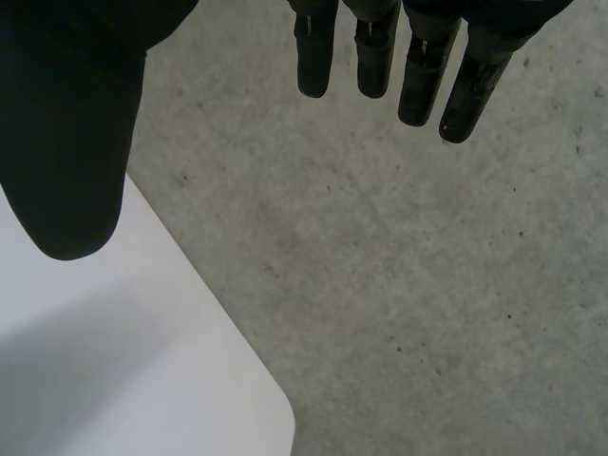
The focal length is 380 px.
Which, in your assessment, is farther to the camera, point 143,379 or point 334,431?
point 334,431

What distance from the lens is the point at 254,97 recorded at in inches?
22.85

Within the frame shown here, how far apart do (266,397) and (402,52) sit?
57.5cm

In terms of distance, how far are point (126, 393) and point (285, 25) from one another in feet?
1.760

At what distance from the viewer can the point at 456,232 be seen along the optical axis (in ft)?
1.890

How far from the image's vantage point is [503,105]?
540 mm

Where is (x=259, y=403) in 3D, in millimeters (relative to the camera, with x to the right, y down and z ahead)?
(-64, 281, 588)

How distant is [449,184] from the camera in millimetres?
567

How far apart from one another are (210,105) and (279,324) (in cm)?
37.5

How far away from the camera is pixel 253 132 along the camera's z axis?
58.9cm

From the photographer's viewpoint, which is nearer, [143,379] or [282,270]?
[143,379]

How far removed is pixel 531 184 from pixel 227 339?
0.525m

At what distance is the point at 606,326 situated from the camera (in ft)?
1.865

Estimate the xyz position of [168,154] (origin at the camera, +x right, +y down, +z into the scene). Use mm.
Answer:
(-216, -115, 611)

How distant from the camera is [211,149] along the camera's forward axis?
1.972 ft

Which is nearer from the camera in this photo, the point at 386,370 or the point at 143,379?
the point at 143,379

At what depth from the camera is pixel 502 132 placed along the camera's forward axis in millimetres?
546

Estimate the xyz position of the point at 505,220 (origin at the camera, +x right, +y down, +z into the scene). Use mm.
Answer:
(311, -6, 565)

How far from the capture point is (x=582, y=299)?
567 millimetres

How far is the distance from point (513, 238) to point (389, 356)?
27.0cm

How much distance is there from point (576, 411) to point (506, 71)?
0.544 metres
